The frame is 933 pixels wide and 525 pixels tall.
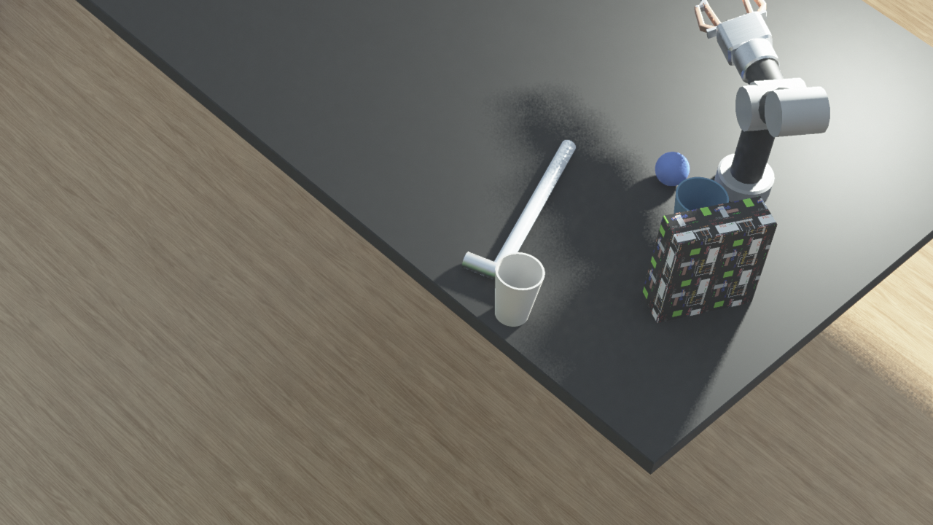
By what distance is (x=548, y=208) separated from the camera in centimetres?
337.4

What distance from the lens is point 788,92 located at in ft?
10.40

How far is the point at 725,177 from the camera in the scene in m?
3.42

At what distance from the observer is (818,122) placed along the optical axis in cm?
317.3

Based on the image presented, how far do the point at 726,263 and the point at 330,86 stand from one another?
76.8 centimetres

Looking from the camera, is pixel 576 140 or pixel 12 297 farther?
pixel 12 297

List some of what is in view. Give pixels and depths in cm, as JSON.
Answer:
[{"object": "hammer", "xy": [526, 215], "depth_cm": 332.3}, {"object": "cup", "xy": [517, 287], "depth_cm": 321.1}]

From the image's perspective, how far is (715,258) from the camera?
3160 millimetres

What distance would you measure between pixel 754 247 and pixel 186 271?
157.8 centimetres

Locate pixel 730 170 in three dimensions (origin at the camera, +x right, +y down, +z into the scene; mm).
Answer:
(436, -152, 3425)

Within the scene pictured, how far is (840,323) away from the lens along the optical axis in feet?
14.70

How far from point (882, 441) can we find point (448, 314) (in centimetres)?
93.6

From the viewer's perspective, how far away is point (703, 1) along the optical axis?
11.377 feet

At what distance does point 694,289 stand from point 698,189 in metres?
0.20

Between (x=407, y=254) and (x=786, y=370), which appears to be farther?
(x=786, y=370)

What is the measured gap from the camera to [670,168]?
339.8 centimetres

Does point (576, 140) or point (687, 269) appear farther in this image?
point (576, 140)

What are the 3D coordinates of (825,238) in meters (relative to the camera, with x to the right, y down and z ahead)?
(0.588, -0.040, 3.400)
